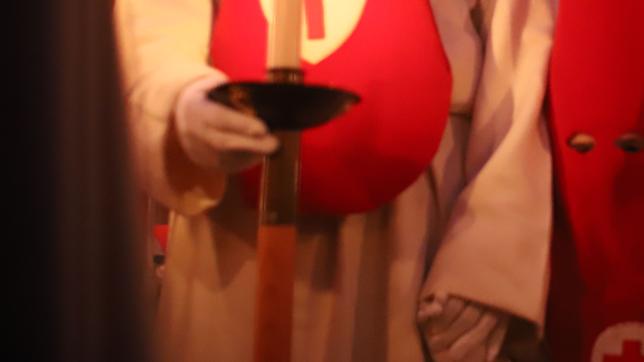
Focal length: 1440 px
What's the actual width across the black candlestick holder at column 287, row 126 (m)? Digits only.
0.18

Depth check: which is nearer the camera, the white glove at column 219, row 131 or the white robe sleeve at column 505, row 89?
white glove

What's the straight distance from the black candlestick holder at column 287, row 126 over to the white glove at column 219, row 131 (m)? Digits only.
0.16

